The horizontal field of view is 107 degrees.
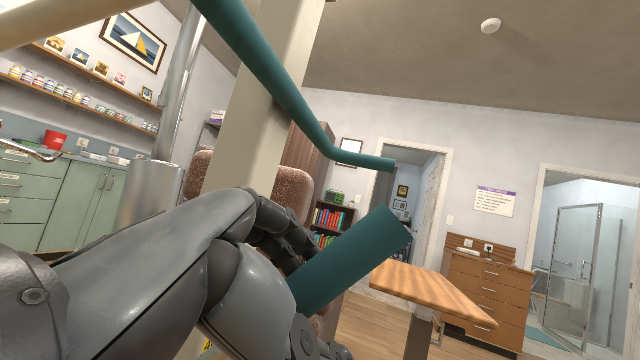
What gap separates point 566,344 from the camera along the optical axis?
313.4 centimetres

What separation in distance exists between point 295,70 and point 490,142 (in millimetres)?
3492

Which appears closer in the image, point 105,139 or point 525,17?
point 525,17

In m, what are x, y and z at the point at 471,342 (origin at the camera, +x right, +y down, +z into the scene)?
(1.525, 1.635, 2.403)

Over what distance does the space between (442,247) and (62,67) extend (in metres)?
4.239

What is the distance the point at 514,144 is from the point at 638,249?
156.7 centimetres

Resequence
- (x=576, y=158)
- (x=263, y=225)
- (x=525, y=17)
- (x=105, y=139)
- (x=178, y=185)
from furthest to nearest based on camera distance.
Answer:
1. (x=576, y=158)
2. (x=105, y=139)
3. (x=525, y=17)
4. (x=178, y=185)
5. (x=263, y=225)

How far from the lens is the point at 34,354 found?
0.119 feet

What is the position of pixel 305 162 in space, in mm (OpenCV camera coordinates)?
(-179, -216, 2943)

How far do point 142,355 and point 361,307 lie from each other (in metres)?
2.978

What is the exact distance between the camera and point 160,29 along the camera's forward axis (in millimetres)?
2778

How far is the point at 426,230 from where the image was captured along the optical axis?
3107mm

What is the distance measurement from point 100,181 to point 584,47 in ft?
13.784

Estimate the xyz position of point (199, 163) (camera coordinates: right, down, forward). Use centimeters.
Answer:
(-49.5, -6.8, 98.1)

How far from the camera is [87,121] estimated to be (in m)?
2.320

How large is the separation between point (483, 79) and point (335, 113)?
184.2 cm

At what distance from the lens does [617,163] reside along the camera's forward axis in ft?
8.664

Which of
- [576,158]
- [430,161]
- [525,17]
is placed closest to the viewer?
[525,17]

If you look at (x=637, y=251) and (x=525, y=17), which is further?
(x=637, y=251)

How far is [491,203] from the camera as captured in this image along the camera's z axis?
286.9 centimetres

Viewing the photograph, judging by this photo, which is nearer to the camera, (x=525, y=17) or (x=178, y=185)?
(x=178, y=185)

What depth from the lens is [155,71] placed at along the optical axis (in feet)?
9.206

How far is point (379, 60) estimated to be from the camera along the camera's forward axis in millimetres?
2733
